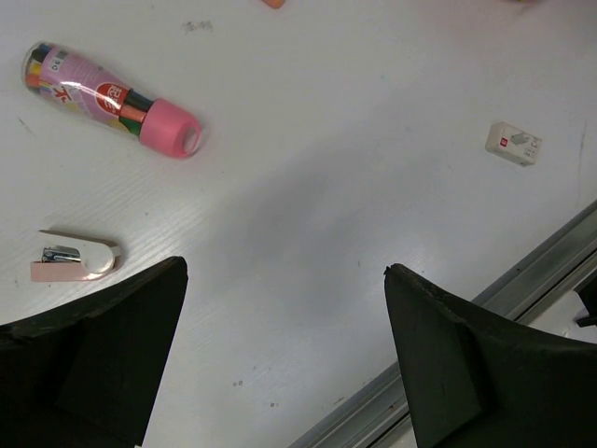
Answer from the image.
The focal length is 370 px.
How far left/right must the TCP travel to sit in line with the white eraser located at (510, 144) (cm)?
23.4 cm to the right

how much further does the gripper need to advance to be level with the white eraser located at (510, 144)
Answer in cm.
24.0 cm

